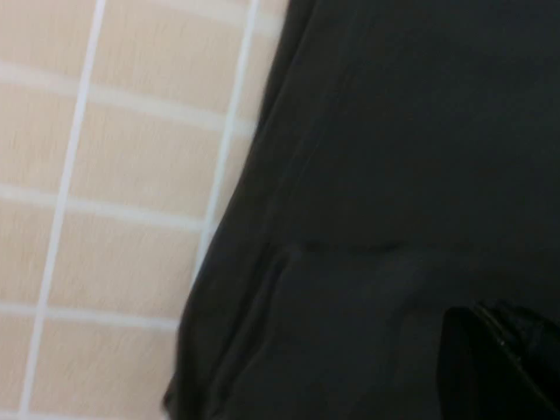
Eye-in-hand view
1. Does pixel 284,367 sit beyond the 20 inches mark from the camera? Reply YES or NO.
NO
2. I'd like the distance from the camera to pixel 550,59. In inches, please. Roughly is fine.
9 inches
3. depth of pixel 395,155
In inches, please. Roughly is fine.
8 inches
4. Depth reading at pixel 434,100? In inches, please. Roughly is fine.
8 inches
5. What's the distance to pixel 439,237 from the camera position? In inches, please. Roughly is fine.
8 inches
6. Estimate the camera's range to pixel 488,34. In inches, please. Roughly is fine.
8 inches
